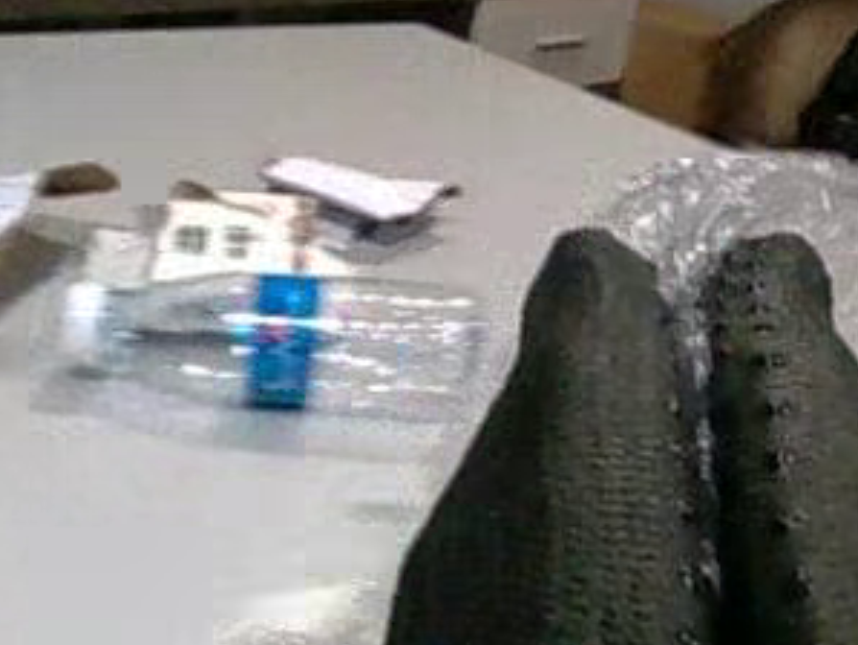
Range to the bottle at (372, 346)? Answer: It's 44.1 cm away.
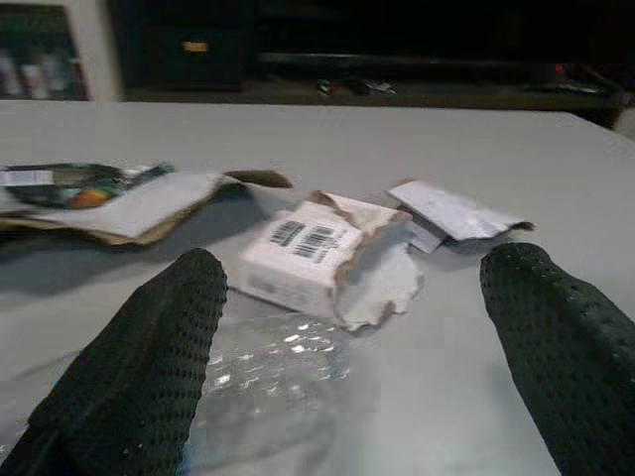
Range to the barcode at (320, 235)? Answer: It's 23.5 cm away.
